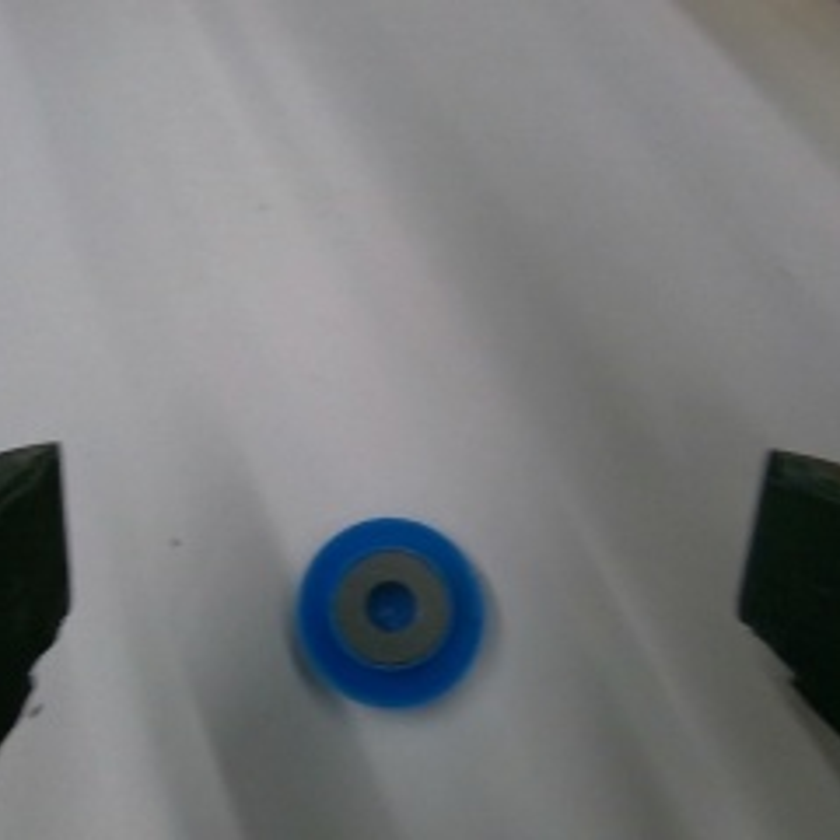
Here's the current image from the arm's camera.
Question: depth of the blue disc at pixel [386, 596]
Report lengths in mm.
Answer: 121 mm

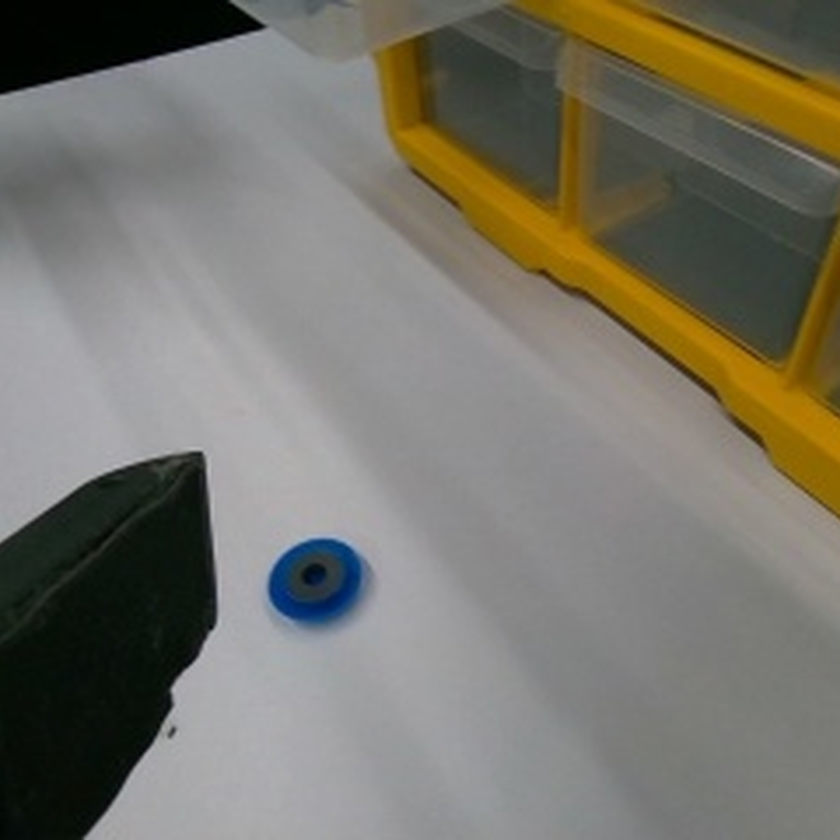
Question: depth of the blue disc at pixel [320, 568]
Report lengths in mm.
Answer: 240 mm

